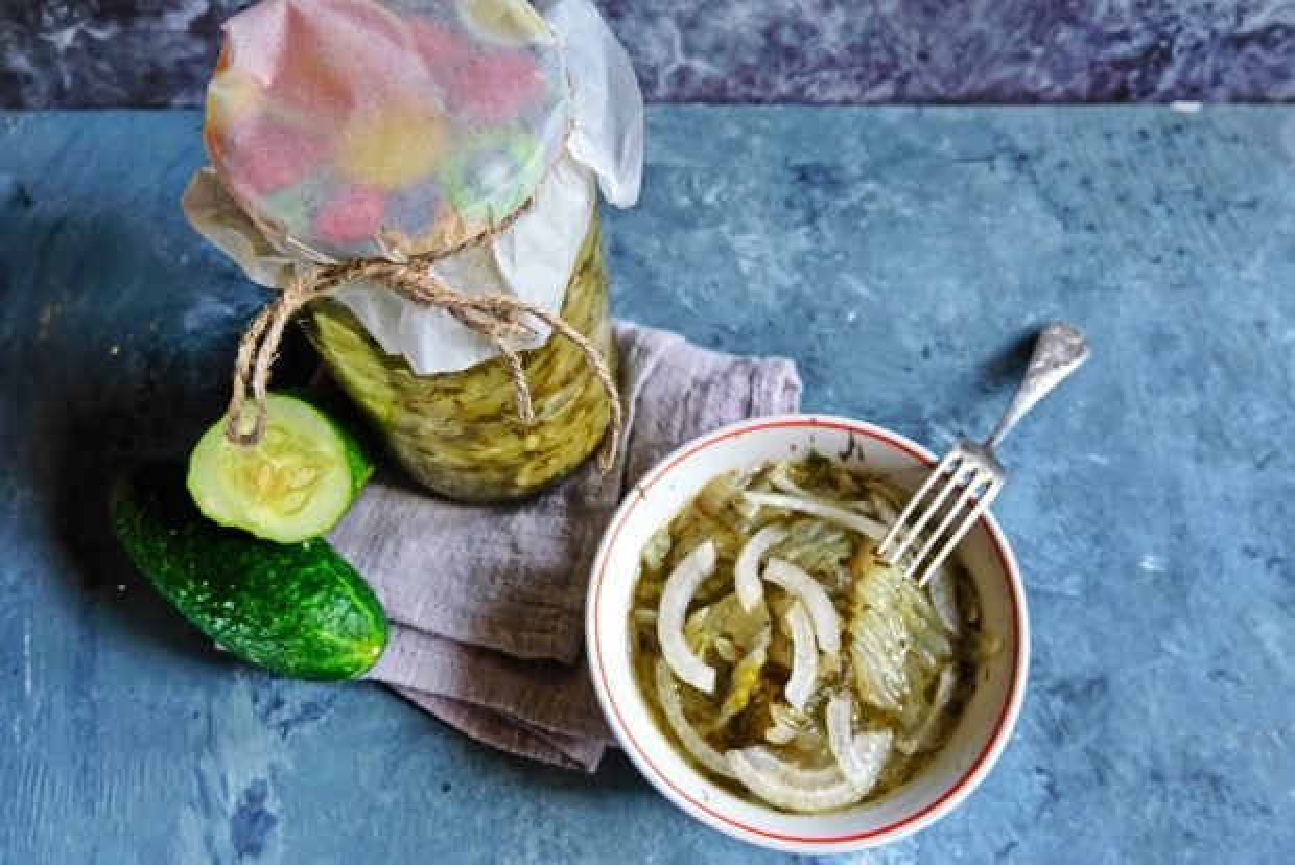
**Could you tell me the width of the green cucumber @ [249, 583] (centimeters)? Leave out the unit.**
3.6

**Check whether the width of the white ceramic bowl @ [677, 769] is under 20cm.**
Yes.

**Length of the green cucumber @ [249, 583] (longest side) (centimeters)? Leave out the unit.**
10.1

**Do you know how wide the folded napkin @ [535, 558] is (centimeters)? Leave out the unit.**
15.7

